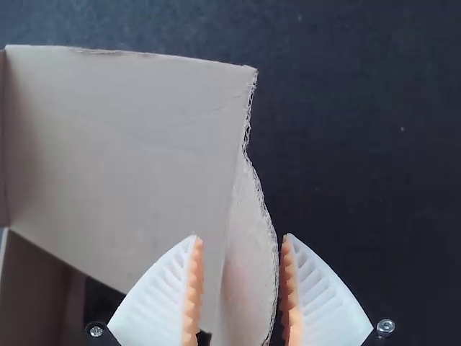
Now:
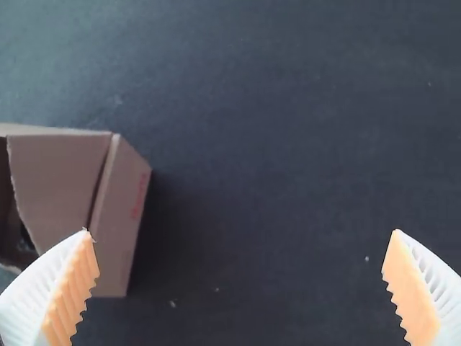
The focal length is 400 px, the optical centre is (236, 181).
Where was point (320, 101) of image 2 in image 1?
out of view
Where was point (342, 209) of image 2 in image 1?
out of view
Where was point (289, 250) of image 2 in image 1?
out of view
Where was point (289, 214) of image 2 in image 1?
out of view
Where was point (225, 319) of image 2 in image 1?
out of view
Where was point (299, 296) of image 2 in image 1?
out of view
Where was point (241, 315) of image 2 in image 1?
out of view
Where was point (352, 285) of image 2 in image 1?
out of view
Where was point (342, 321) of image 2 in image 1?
out of view
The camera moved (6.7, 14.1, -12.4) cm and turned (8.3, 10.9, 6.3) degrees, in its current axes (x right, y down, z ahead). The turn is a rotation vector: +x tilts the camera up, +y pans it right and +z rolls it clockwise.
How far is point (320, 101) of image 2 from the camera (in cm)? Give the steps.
In image 1: out of view, so can't triangulate
Depth ~ 37.9 cm
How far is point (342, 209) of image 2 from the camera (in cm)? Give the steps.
In image 1: out of view, so can't triangulate
Depth ~ 34.6 cm
